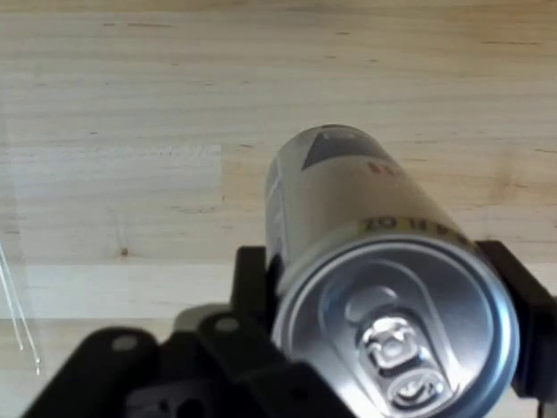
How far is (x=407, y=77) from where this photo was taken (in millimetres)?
328

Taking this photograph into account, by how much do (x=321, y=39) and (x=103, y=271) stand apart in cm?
17.2

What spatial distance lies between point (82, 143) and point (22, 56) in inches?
2.00

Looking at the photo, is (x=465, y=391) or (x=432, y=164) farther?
(x=432, y=164)

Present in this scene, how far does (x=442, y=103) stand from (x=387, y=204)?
19.8cm

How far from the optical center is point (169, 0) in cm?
31.3

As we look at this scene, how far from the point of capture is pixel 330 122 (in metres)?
0.334

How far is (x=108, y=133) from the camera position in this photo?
33.4 cm

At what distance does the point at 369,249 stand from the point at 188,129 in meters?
0.214

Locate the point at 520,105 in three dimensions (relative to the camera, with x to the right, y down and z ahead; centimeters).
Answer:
(12.1, -5.2, 33.4)

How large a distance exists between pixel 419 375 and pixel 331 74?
0.213 metres

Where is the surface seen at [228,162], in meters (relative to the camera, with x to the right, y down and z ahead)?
(-0.027, -0.024, 0.341)

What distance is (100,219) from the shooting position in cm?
35.1

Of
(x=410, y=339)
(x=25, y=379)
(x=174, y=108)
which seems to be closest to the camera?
(x=410, y=339)

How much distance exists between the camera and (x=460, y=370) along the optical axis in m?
0.141

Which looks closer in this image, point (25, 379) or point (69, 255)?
point (69, 255)

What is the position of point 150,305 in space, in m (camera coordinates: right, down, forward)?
(-0.073, 0.055, 0.370)

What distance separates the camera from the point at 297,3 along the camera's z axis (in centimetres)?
31.5

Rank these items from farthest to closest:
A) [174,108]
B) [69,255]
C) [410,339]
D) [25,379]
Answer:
[25,379]
[69,255]
[174,108]
[410,339]

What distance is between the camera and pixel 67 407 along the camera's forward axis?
9.7 centimetres

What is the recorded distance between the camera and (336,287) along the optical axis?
0.458 feet
